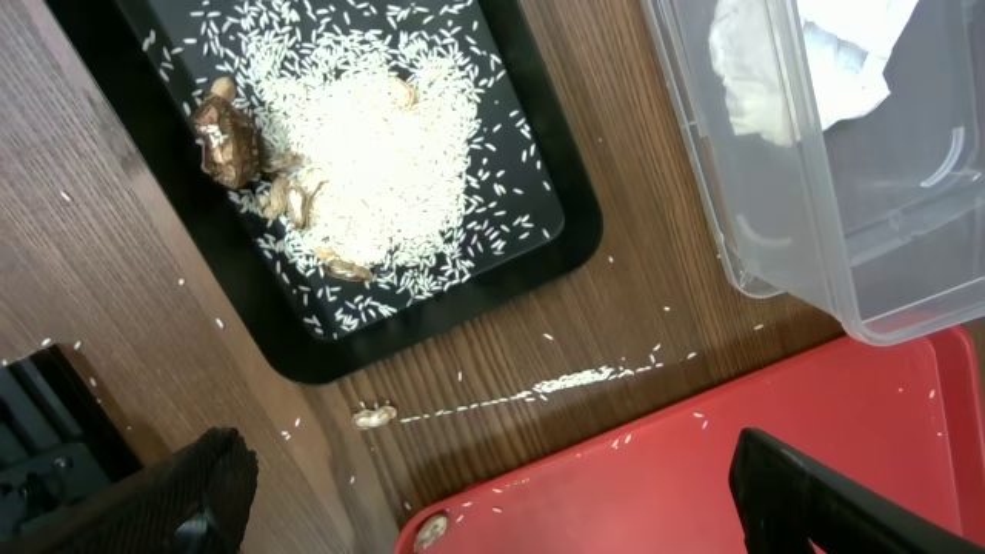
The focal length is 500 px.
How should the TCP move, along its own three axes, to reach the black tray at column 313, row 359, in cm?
Left 10.2 centimetres, then down 9.3 centimetres, then forward 16.3 centimetres
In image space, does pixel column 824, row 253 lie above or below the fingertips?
Above
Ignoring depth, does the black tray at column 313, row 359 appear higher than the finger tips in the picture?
Yes
